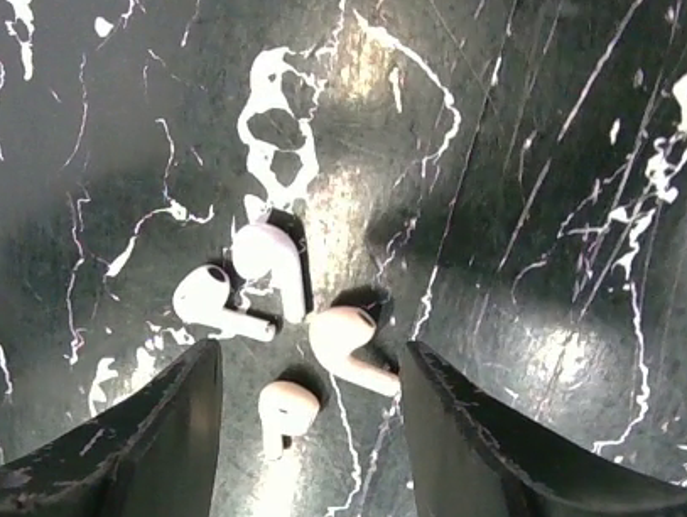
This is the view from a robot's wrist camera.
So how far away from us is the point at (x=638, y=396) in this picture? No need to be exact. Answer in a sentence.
It's 7 inches away.
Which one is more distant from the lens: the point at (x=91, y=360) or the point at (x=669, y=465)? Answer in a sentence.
The point at (x=91, y=360) is the more distant one.
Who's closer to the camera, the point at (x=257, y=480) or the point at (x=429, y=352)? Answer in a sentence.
The point at (x=429, y=352) is the nearer one.
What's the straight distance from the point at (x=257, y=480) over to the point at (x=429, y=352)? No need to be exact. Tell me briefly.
Approximately 5 inches.
